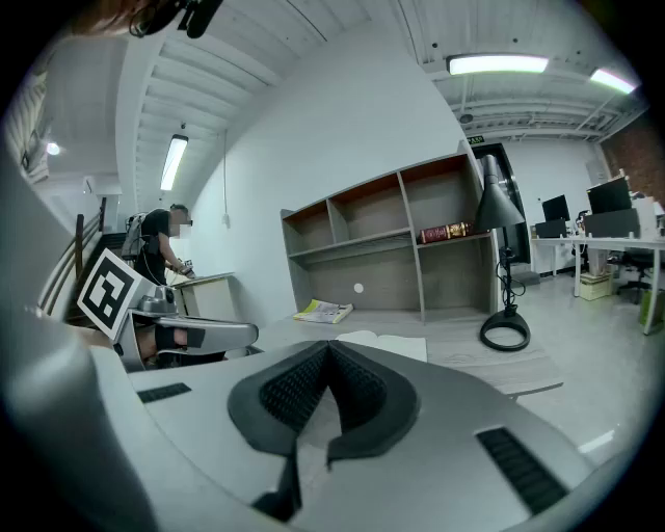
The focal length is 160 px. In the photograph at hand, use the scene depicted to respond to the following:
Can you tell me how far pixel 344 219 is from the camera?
758 mm

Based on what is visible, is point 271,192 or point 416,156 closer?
point 416,156

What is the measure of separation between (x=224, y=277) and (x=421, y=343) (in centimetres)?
142.7

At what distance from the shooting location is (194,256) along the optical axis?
2434mm

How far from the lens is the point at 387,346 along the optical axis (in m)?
0.414

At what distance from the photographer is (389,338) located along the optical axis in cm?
44.9

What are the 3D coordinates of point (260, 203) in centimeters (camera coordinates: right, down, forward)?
(-57.5, -48.0, 113.9)

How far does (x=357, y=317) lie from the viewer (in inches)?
27.21

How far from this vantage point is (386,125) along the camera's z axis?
0.601 metres

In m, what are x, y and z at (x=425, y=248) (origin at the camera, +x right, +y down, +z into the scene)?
(0.388, -0.061, 0.600)

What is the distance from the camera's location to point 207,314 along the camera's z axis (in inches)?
41.56

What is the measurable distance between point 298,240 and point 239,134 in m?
1.575

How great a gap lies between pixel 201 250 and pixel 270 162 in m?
2.095

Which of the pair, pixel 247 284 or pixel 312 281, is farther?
pixel 247 284

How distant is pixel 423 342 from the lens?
15.21 inches

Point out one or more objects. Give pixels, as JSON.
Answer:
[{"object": "person", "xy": [161, 243]}]

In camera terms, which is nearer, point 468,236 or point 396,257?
point 468,236

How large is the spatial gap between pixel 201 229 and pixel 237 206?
4.541 feet
